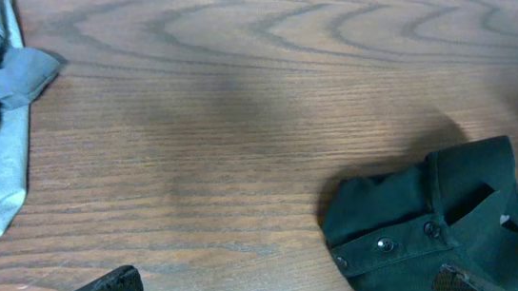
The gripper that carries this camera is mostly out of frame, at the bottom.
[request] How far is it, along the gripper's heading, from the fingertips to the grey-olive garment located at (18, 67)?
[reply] The grey-olive garment located at (18, 67) lies ahead of the gripper tips, along the gripper axis, by 20 cm.
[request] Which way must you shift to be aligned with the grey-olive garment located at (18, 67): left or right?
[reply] To reach the grey-olive garment located at (18, 67), the hand has to go left.
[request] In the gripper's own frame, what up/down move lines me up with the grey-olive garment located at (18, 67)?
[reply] In the gripper frame, the vertical correction needed to align with the grey-olive garment located at (18, 67) is 4 cm up.
